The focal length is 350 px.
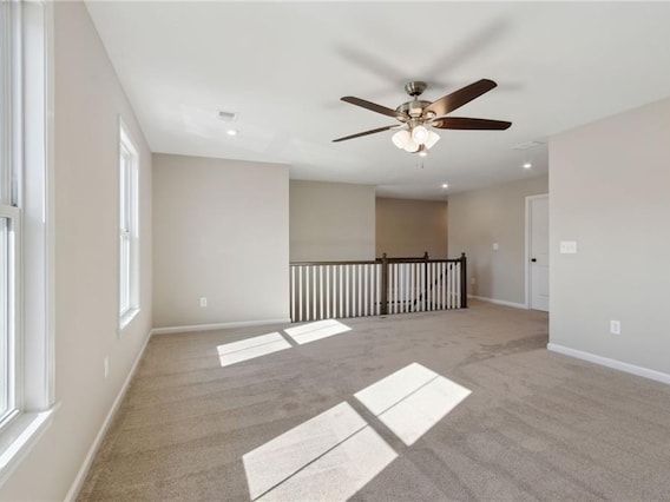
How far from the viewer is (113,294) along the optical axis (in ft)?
8.16

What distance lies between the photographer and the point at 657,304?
10.0 feet

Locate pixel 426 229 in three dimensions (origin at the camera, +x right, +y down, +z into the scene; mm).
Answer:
(2627, -626, 9997)

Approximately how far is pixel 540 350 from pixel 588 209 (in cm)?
163

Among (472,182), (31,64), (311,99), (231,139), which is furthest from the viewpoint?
(472,182)

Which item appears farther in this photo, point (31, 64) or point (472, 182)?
point (472, 182)

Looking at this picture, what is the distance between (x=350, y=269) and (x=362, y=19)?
433 cm

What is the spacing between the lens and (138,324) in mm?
3591

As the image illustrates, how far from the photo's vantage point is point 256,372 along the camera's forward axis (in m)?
3.28

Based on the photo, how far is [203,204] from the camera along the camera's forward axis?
4.93 metres

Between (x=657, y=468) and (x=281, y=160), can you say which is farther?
(x=281, y=160)

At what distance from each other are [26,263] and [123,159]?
2.43 metres

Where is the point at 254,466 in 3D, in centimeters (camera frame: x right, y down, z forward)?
(-44, 117, 190)

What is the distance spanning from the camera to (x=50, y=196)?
4.58ft

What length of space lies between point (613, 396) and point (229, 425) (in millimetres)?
2932

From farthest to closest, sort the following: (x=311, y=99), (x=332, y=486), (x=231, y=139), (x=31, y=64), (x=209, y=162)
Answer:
(x=209, y=162) > (x=231, y=139) > (x=311, y=99) > (x=332, y=486) > (x=31, y=64)

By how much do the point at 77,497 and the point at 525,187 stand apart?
7.30 metres

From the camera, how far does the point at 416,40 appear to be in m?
2.14

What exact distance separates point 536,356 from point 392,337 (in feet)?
5.35

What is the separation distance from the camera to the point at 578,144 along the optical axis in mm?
3659

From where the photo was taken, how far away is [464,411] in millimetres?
2487

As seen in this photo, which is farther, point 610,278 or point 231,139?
point 231,139

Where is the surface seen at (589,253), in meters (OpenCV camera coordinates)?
(2.64, 0.03, 3.59)
